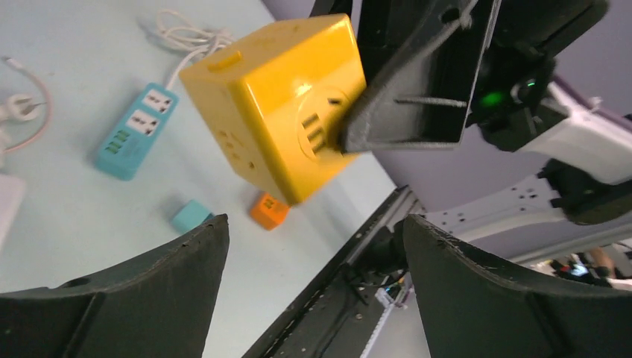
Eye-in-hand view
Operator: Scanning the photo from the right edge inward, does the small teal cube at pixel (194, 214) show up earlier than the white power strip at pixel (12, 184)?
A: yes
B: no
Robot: A
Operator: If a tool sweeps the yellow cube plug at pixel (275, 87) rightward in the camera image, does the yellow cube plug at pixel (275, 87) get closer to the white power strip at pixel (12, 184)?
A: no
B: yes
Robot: A
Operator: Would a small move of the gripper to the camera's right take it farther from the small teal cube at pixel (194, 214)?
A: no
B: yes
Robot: B
